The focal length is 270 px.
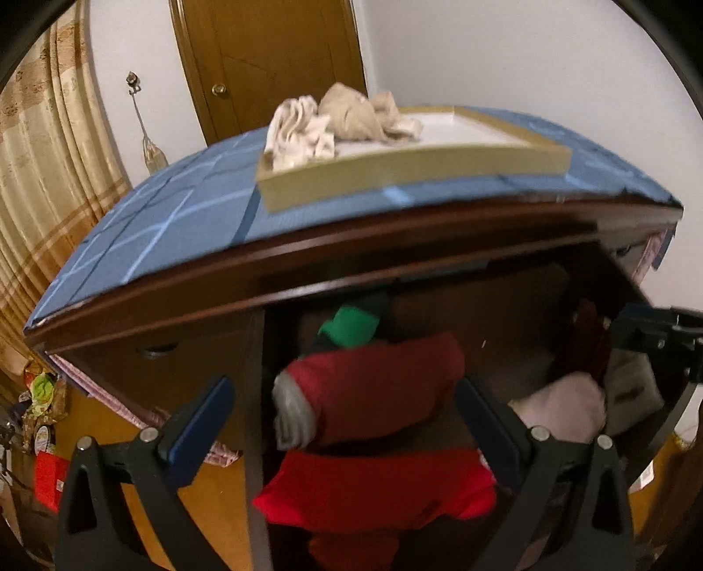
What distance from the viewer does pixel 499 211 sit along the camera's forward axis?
15.5 cm

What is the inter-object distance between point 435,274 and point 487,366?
142mm

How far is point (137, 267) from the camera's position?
0.161m

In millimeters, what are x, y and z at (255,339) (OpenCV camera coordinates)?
(-70, 31, 204)

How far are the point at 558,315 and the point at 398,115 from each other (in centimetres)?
32.2

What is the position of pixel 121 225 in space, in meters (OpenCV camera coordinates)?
(-0.302, -0.101, 0.261)

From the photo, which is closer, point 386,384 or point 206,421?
point 206,421

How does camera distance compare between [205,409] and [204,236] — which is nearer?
[205,409]

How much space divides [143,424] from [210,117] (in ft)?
4.177

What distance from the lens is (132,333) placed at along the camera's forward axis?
19.7 centimetres

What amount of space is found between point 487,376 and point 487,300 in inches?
4.15

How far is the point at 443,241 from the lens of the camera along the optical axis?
16.7 centimetres

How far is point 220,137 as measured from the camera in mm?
1037

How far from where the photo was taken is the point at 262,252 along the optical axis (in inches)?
6.00

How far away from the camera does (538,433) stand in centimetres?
6.2

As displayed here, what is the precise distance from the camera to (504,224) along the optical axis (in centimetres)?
16.0

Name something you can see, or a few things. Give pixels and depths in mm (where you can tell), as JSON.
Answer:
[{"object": "wooden door", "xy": [272, 57]}, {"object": "dresser", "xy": [308, 272], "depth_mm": 172}]

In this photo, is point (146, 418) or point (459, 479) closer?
point (459, 479)
